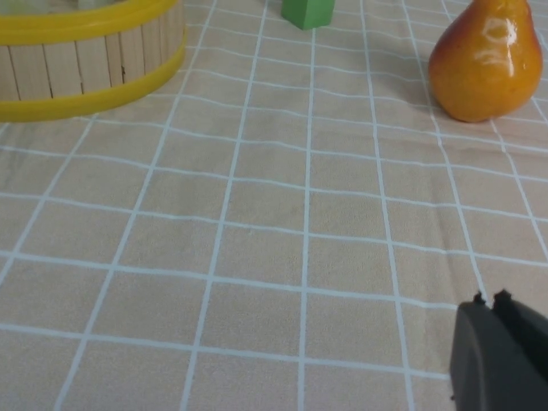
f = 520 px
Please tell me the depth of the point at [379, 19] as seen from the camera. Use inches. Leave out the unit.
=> 21.0
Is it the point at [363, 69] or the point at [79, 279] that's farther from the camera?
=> point at [363, 69]
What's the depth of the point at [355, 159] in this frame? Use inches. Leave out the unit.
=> 13.9
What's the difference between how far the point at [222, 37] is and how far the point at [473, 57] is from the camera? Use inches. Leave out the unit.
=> 3.7
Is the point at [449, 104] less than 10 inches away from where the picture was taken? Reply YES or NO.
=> NO
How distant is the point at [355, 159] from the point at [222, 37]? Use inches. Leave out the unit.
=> 7.5
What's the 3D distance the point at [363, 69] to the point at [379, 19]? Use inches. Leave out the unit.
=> 4.5
